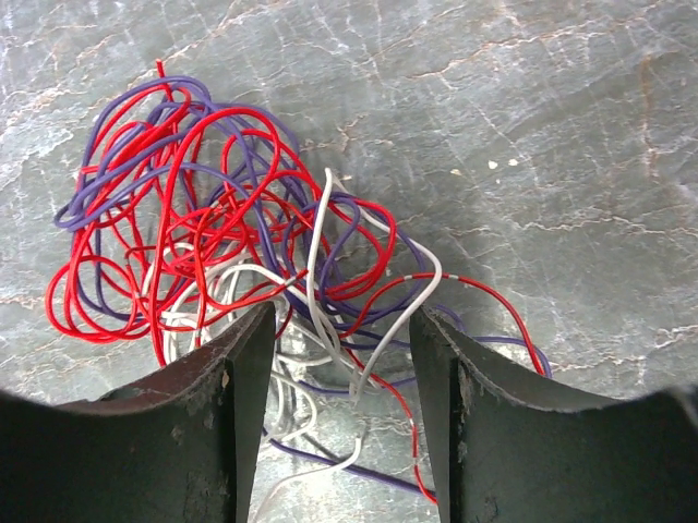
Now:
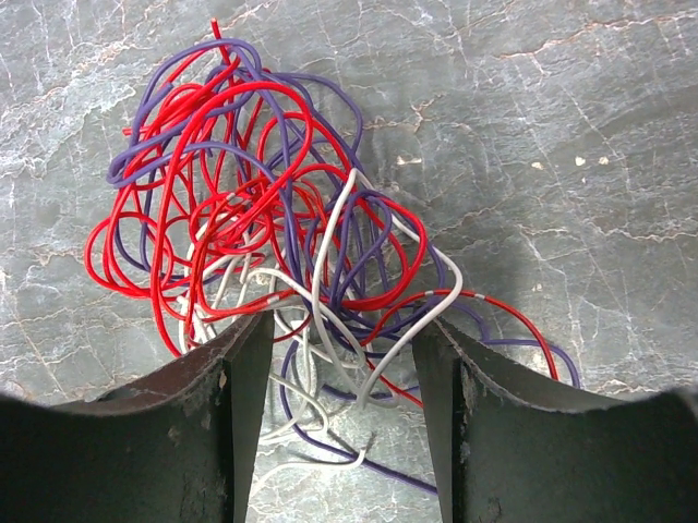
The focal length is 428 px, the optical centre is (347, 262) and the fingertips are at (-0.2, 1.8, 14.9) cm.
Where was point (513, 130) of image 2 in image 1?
[431, 142]
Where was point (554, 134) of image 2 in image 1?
[467, 142]
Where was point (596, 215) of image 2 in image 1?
[512, 212]
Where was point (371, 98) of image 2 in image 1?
[300, 123]
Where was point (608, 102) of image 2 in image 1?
[510, 111]
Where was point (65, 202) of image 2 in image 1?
[8, 248]
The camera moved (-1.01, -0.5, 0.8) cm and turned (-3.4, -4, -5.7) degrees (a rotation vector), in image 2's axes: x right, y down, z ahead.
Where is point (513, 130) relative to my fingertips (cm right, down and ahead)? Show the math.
In image 1: (431, 142)
Lens distortion: small
With the camera's turn undone = (431, 142) rotated by (3.4, 4, 5.7) degrees = (478, 123)
Shift in x = 478 - 513 = -35 px
Pixels from centre = 478 - 347 = 131 px
Depth = (focal length * move right - pixels from centre * move ahead) / shift = (428 * (-1.01) - 131 * 0.8) / (-35) = (-432.28 - 104.8) / (-35) = -537.08 / (-35) = 15.3 cm
Right of the camera = (x - centre x) * depth / focal length = (513 - 347) * 15.3 / 428 = 5.9 cm
Down from the camera = (y - centre y) * depth / focal length = (130 - 262) * 15.3 / 428 = -4.7 cm
Offset = (right, down, depth) - fingertips = (5.9, -4.7, 15.3) - (-0.2, 1.8, 14.9) = (6.1, -6.5, 0.4) cm
Would closing now pinch that exact spot? no
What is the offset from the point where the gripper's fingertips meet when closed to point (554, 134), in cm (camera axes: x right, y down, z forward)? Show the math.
In image 1: (467, 142)
Lens distortion: small
With the camera's turn undone = (467, 142) rotated by (3.4, 4, 5.7) degrees = (516, 126)
Shift in x = 516 - 554 = -38 px
Pixels from centre = 516 - 347 = 169 px
Depth = (focal length * move right - pixels from centre * move ahead) / shift = (428 * (-1.01) - 169 * 0.8) / (-38) = (-432.28 - 135.2) / (-38) = -567.48 / (-38) = 14.9 cm
Right of the camera = (x - centre x) * depth / focal length = (554 - 347) * 14.9 / 428 = 7.2 cm
Down from the camera = (y - centre y) * depth / focal length = (134 - 262) * 14.9 / 428 = -4.5 cm
Offset = (right, down, depth) - fingertips = (7.2, -4.5, 14.9) - (-0.2, 1.8, 14.9) = (7.4, -6.3, 0.0) cm
Would closing now pinch that exact spot? no
